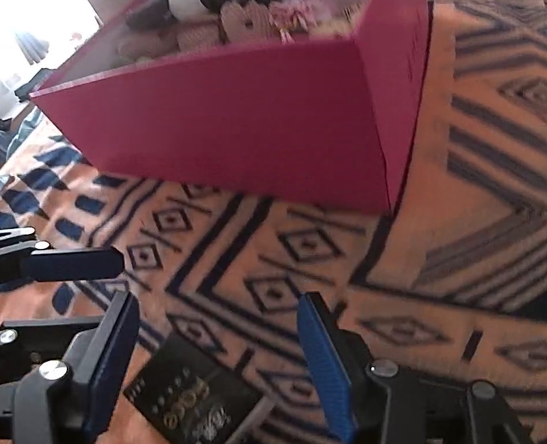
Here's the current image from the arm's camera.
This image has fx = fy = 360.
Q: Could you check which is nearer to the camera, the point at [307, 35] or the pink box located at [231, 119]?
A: pink box located at [231, 119]
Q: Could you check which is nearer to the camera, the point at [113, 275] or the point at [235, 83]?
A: point at [235, 83]
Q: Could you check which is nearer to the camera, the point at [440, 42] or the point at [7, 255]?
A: point at [7, 255]
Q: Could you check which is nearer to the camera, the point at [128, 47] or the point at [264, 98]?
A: point at [264, 98]
